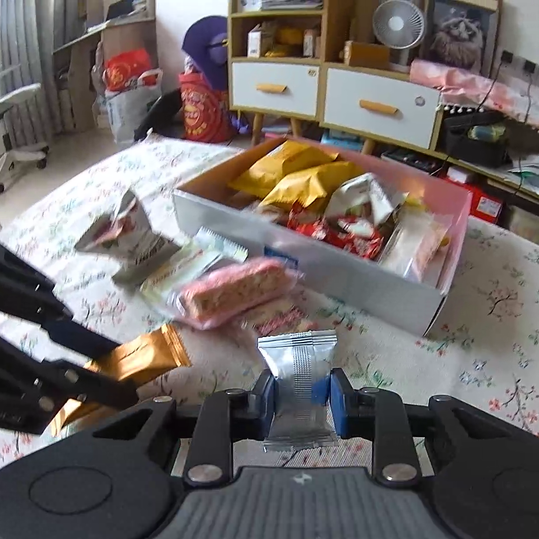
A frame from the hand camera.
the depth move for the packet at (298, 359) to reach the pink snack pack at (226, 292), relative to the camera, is farther
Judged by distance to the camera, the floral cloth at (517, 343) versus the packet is farther.
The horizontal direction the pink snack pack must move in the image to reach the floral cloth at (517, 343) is right.
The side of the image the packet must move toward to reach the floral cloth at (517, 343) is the right.
